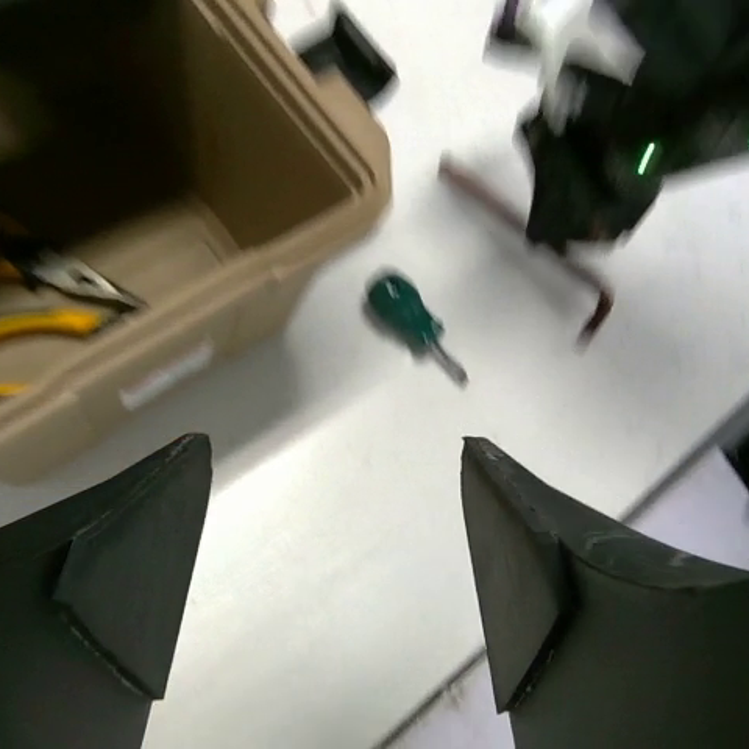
Query: With pixel columns counted from the left edge, is the toolbox @ 153,136's column minus the centre column positive or negative?
Result: negative
Query: If a marble started at the toolbox @ 153,136 and rolled straight toward the left edge of the photo, would it cross the photo's centre line?
Result: no
